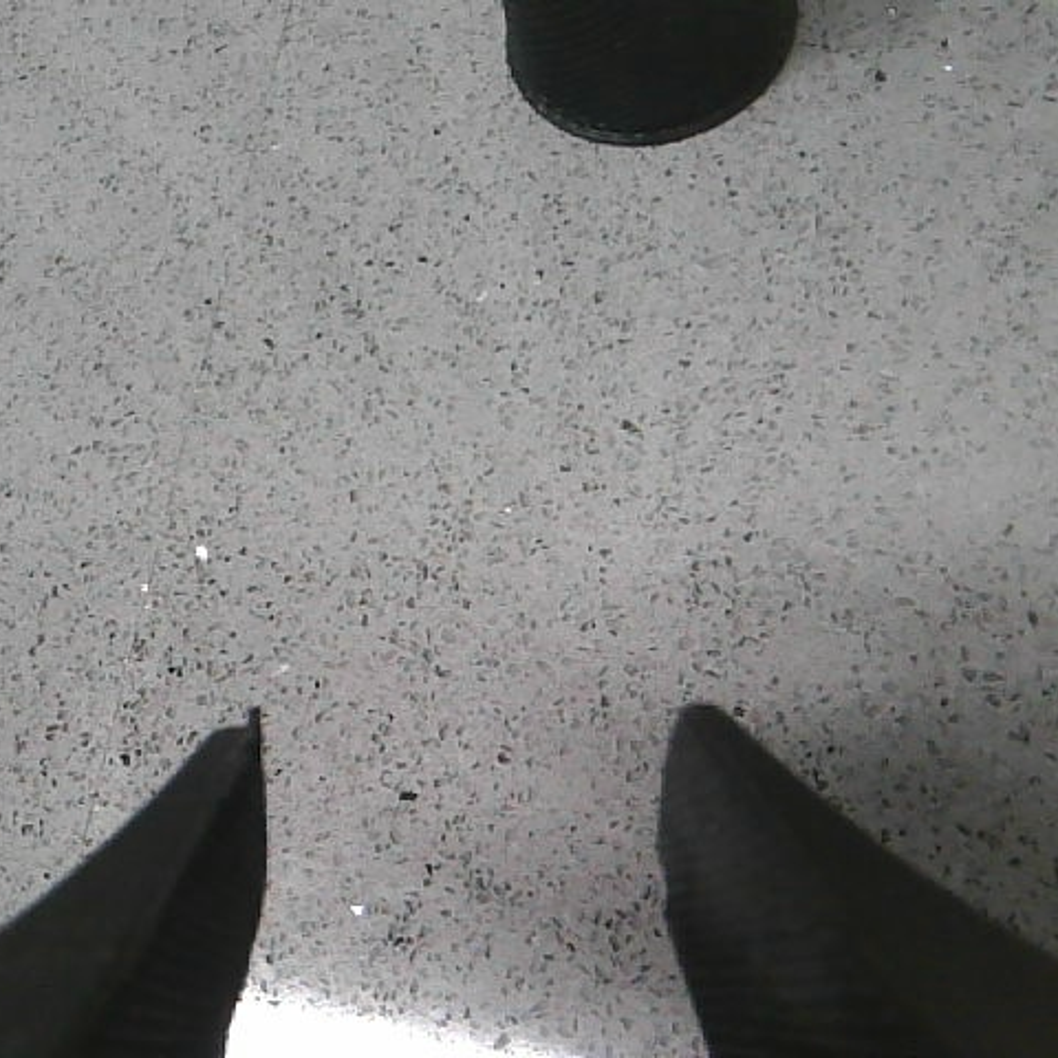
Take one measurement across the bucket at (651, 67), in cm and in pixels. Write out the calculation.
Real size ≈ 7.5 cm
Edges: (510, 72), (779, 72)
Size in the image = 779 - 510 = 269 px
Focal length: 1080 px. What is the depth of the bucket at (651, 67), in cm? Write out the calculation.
Distance = focal length * real size / size in the image = 1080 * 7.5 / 269 = 30.1 cm
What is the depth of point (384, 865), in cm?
25.0
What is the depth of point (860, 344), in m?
0.27
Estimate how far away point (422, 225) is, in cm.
30.7
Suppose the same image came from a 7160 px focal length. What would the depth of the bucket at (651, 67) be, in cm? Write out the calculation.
Distance = focal length * real size / size in the image = 7160 * 7.5 / 269 = 199.6 cm
